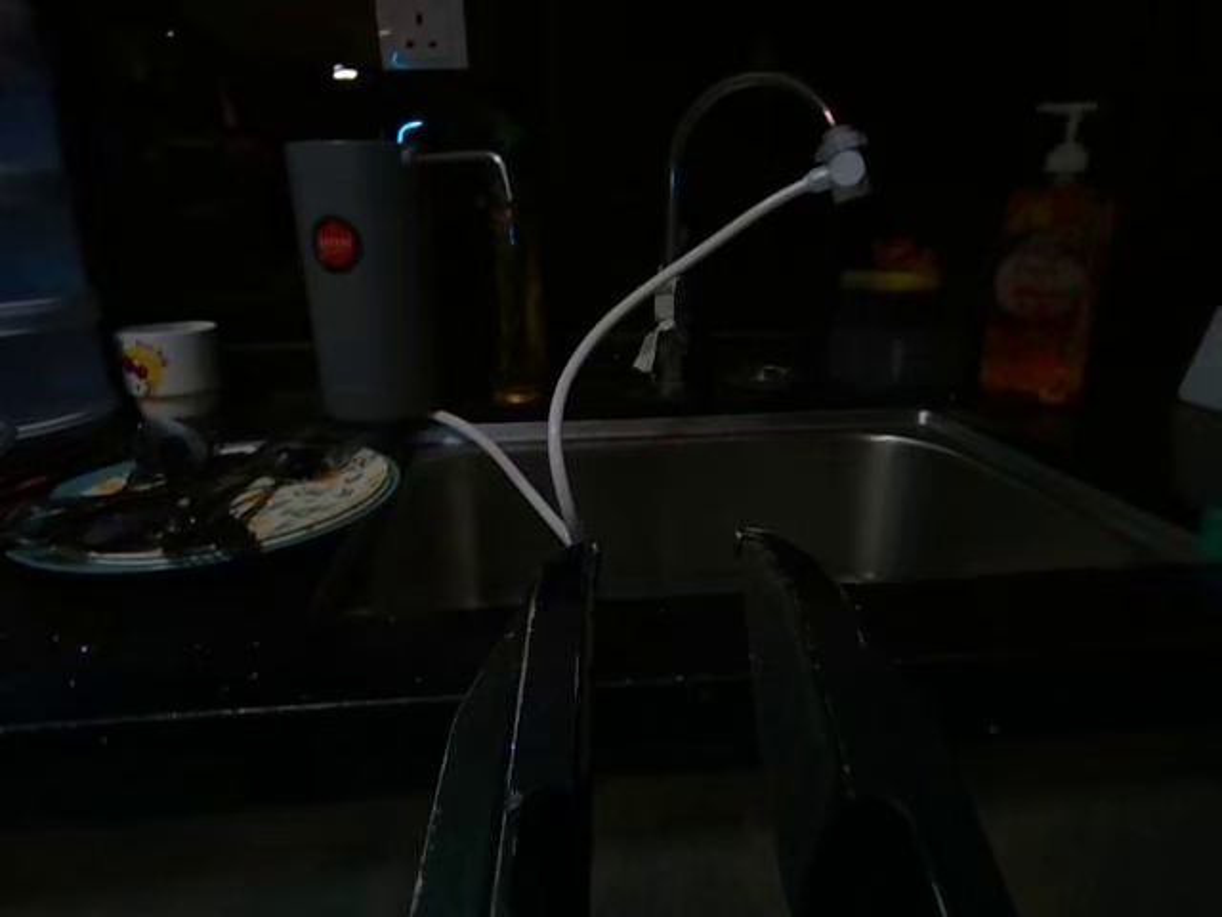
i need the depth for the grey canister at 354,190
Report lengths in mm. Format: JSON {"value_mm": 624}
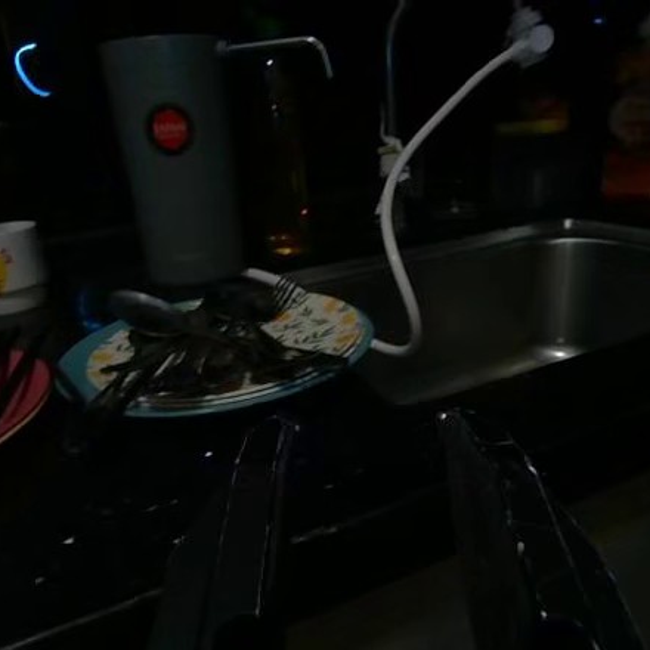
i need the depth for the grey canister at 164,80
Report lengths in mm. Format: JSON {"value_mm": 547}
